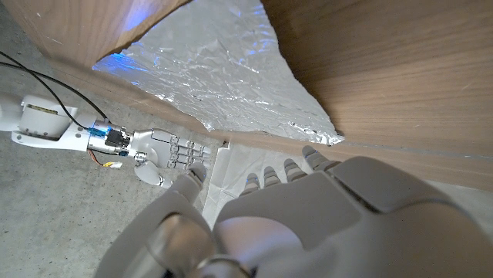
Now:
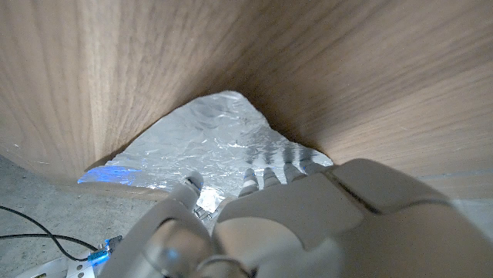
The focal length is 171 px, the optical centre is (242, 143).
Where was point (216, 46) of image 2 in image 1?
out of view
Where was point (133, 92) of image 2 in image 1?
out of view
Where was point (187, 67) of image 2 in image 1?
out of view
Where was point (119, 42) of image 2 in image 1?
out of view
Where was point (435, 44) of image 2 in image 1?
out of view
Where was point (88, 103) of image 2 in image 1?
out of view
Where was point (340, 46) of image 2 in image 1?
out of view
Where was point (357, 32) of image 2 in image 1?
out of view
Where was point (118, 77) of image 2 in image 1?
out of view
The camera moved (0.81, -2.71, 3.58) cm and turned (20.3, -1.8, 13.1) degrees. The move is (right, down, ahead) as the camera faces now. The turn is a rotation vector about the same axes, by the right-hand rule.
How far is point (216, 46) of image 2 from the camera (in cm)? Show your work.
In image 1: out of view, so can't triangulate
Depth: about 7.5 cm
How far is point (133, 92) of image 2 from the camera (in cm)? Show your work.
In image 1: out of view, so can't triangulate
Depth: about 10.7 cm
